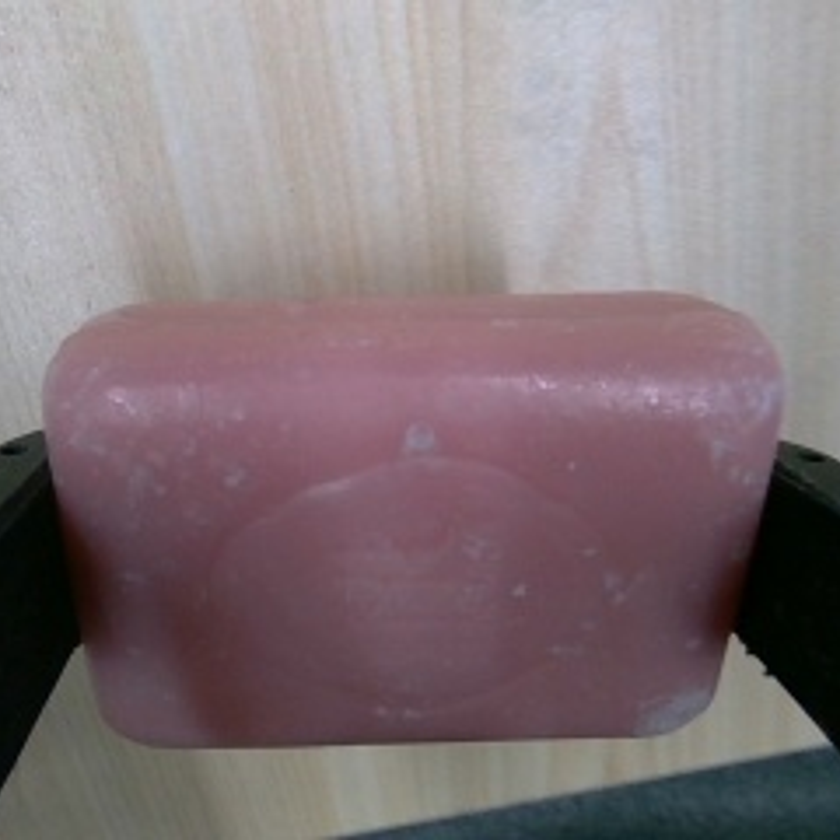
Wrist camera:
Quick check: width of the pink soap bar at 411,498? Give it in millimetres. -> 50 mm, roughly.
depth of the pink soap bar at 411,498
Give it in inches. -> I'd say 3.0 in.
